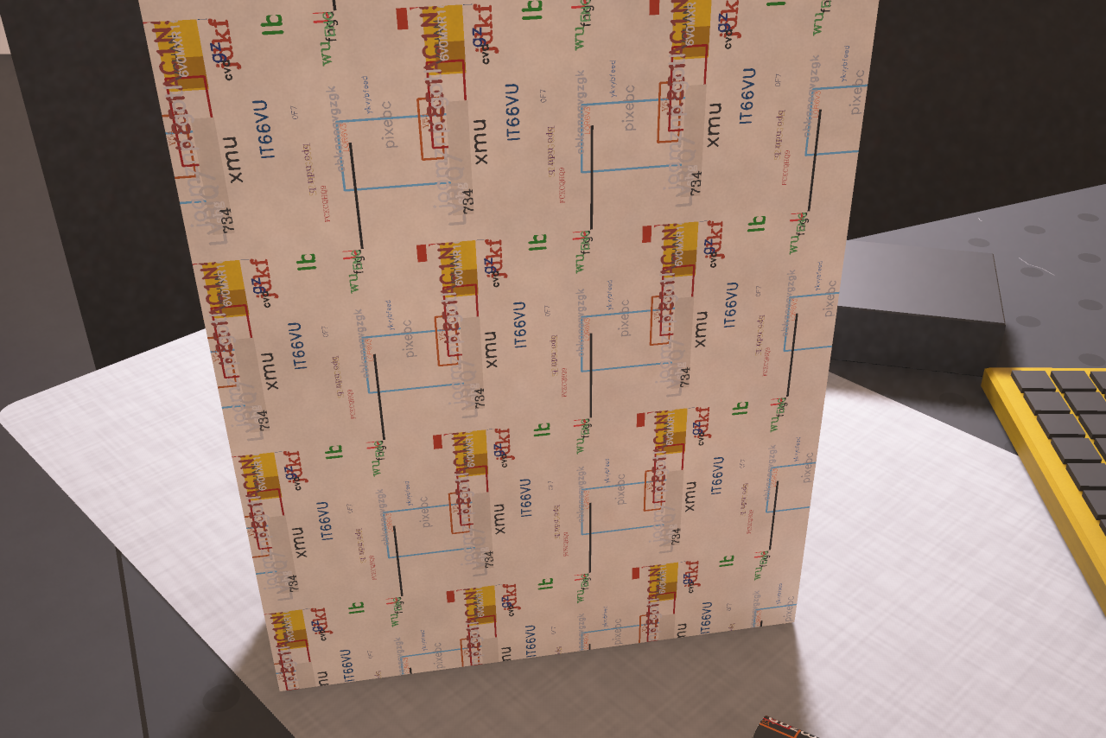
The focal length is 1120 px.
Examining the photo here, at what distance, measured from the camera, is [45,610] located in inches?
52.38

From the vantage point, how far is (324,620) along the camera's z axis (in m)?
0.386

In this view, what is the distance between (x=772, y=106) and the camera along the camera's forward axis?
315mm

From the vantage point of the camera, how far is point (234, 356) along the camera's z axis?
12.88 inches

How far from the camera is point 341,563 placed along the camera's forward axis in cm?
37.4

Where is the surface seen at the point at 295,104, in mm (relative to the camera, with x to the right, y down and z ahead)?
(-68, -69, 292)

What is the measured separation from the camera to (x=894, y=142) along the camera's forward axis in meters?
1.111

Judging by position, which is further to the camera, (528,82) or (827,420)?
(827,420)

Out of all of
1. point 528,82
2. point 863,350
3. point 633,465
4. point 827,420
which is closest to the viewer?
point 528,82

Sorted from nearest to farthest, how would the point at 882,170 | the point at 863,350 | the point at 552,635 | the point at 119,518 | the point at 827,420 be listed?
the point at 552,635 → the point at 119,518 → the point at 827,420 → the point at 863,350 → the point at 882,170

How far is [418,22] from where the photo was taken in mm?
286

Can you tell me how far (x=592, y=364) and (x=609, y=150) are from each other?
0.229 ft

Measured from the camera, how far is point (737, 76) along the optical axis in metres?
0.308

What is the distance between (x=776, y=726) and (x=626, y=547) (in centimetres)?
7.7

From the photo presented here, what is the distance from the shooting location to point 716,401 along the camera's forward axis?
0.365 m

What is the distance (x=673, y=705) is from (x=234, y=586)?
0.182m

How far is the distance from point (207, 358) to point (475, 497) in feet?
0.936

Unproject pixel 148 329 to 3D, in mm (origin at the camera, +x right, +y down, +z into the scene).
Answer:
(-324, -31, 893)

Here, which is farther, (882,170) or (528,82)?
(882,170)

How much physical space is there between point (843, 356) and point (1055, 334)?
0.410 ft

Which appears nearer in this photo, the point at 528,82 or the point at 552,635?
the point at 528,82

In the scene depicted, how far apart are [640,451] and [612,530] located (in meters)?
0.034

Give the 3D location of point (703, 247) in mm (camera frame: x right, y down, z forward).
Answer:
(45, -36, 334)
